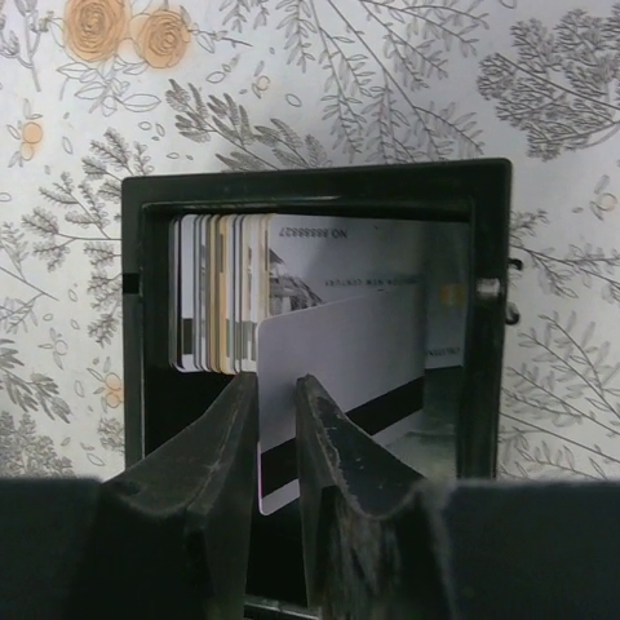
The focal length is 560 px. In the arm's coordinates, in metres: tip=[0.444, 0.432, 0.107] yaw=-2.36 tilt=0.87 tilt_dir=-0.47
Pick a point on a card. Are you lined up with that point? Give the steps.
Card: pixel (351, 341)
Where the gripper would land, going straight down: (276, 384)
Gap right in the picture ≈ 0.013 m
Gap up in the picture ≈ 0.009 m
Picture right, in the arm's axes = (cos(yaw), sin(yaw)) = (cos(-2.36), sin(-2.36)) = (-0.710, -0.704)
Picture up, in the arm's axes = (-sin(yaw), cos(yaw)) = (0.704, -0.710)
Move = gap right * picture right + gap up * picture up = 0.013 * (-0.710, -0.704) + 0.009 * (0.704, -0.710) = (-0.003, -0.016) m
Target = tip + move = (0.444, 0.432) + (-0.003, -0.016) = (0.441, 0.416) m
Distance to move = sqrt((-0.003)^2 + (-0.016)^2) = 0.016 m
Lined up (within 0.02 m)? 0.016 < 0.02, so yes
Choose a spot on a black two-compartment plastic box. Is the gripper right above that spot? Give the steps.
Black two-compartment plastic box: pixel (454, 190)
Where the gripper would land, going straight down: (276, 384)
Gap right in the picture ≈ 0.043 m
Gap up in the picture ≈ 0.052 m
Picture right, in the arm's axes = (cos(yaw), sin(yaw)) = (cos(-2.36), sin(-2.36)) = (-0.710, -0.704)
Picture up, in the arm's axes = (-sin(yaw), cos(yaw)) = (0.704, -0.710)
Move = gap right * picture right + gap up * picture up = 0.043 * (-0.710, -0.704) + 0.052 * (0.704, -0.710) = (0.006, -0.067) m
Target = tip + move = (0.444, 0.432) + (0.006, -0.067) = (0.450, 0.365) m
Distance to move = sqrt(0.006^2 + (-0.067)^2) = 0.067 m
Lined up (within 0.02 m)? 0.067 >= 0.02, so no
